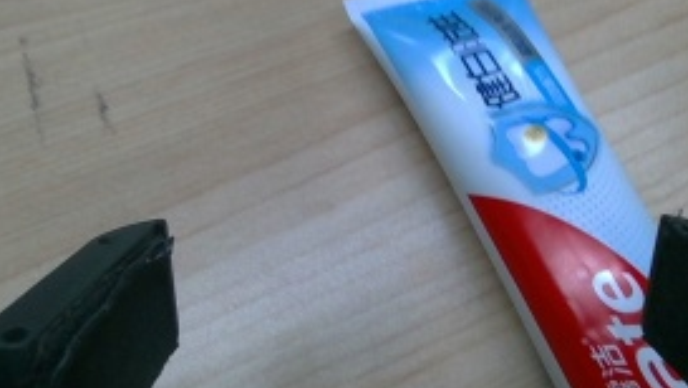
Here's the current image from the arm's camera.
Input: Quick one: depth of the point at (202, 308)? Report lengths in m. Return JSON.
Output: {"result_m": 0.156}
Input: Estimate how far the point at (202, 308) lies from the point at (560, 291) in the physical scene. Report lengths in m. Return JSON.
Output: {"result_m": 0.096}
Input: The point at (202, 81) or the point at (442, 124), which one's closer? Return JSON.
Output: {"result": "point at (442, 124)"}
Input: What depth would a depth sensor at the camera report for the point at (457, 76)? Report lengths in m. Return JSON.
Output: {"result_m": 0.156}
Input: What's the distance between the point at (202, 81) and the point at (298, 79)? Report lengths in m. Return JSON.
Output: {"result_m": 0.032}
